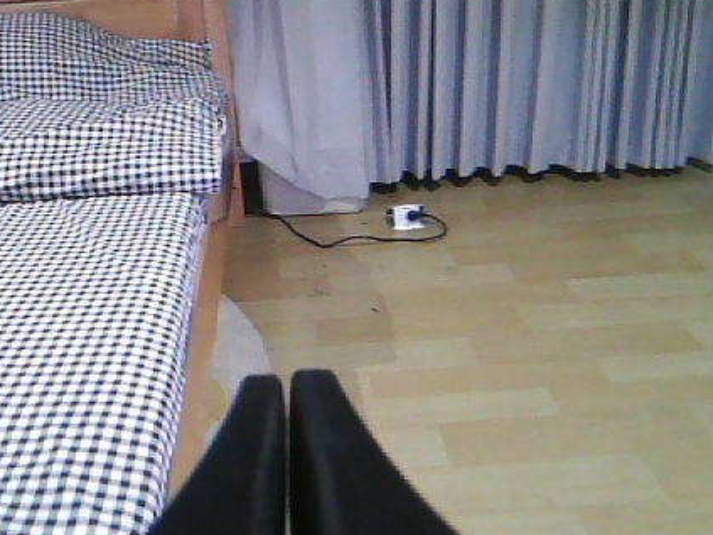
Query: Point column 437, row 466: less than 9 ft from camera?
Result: Yes.
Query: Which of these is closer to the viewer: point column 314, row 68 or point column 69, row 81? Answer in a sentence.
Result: Comparing point column 314, row 68 and point column 69, row 81, the smaller distance from the camera belongs to point column 69, row 81.
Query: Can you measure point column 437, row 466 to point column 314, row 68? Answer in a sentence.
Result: The straight-line distance between point column 437, row 466 and point column 314, row 68 is 4.5 ft.
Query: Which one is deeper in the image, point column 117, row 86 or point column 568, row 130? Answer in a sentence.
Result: Comparing point column 117, row 86 and point column 568, row 130, the more distant object is point column 568, row 130.
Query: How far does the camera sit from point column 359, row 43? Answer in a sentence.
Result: Measured from the camera, point column 359, row 43 is 8.3 ft away.
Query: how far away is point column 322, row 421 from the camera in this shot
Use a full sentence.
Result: The distance between the camera and point column 322, row 421 comes out to 0.3 ft.
